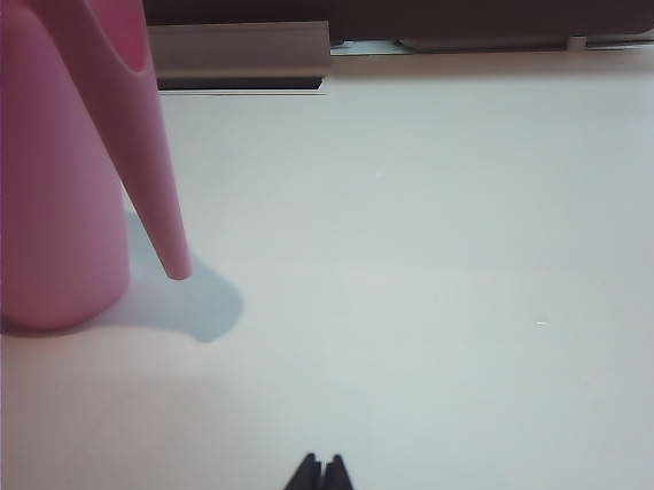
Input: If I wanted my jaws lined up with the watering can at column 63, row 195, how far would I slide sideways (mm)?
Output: Should be 147 mm left.
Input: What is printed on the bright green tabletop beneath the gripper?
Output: Nothing; the surface is plain and whitish.
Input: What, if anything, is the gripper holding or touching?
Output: The gripper does not appear to be holding or touching anything.
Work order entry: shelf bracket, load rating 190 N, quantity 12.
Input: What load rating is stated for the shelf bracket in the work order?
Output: 190 N
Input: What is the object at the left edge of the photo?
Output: A pink watering can.
